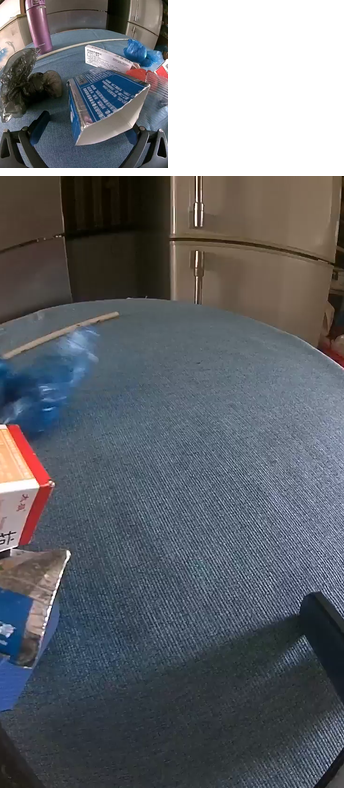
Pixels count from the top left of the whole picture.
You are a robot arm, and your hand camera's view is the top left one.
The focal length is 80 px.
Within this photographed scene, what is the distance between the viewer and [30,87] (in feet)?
0.31

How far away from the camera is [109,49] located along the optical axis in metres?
0.24

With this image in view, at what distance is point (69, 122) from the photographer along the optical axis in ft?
0.33

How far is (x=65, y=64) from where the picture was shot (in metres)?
0.18

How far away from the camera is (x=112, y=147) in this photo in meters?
0.08

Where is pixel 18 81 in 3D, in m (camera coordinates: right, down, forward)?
(-0.086, -0.005, 0.077)

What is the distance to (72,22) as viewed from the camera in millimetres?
483

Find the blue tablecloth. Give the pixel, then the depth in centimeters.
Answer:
(60, 64), 18.3 centimeters

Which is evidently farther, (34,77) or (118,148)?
(34,77)

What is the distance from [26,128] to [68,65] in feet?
0.51

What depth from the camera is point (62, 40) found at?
30.1 cm

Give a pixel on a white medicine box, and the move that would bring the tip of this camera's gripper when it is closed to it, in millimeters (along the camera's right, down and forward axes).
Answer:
(109,58), offset (49, -90, 10)

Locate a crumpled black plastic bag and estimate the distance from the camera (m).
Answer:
(22, 84), 0.085 m

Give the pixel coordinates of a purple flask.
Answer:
[38,26]

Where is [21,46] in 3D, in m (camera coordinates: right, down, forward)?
(-0.652, -0.413, 0.578)

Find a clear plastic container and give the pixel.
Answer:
(160,97)

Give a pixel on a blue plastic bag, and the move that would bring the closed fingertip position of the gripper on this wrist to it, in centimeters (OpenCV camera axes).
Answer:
(137,53), offset (13.4, -12.1, 2.5)

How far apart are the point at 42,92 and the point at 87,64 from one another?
0.12 m

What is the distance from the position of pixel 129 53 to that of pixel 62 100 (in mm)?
190

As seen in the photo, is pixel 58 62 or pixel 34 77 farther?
pixel 58 62

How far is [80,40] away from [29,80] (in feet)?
0.86

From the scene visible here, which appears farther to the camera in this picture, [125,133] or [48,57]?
[48,57]

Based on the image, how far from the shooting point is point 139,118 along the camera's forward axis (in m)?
0.10
